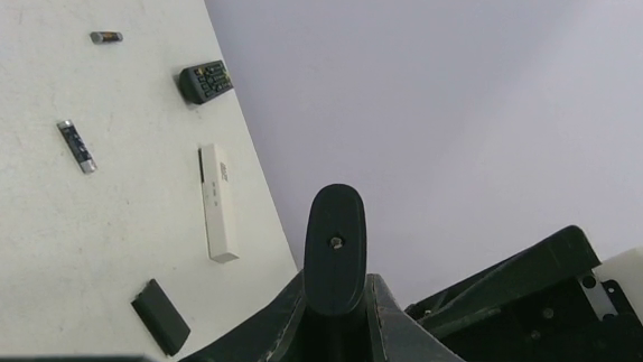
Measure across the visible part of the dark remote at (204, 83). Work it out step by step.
Actual span ≈ 4.6 cm
Edge pixels: (196, 65), (211, 98)
Span in the image = sqrt((211 - 196)^2 + (98 - 65)^2) = 36 px
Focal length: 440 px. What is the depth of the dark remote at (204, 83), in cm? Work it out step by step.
Distance from the camera = focal length * actual span / span in the image = 440 * 4.6 / 36 = 56.2 cm
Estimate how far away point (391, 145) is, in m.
0.794
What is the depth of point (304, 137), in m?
0.803
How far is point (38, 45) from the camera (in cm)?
34.4
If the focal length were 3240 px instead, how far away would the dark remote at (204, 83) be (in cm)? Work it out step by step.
Distance from the camera = focal length * actual span / span in the image = 3240 * 4.6 / 36 = 414.0 cm
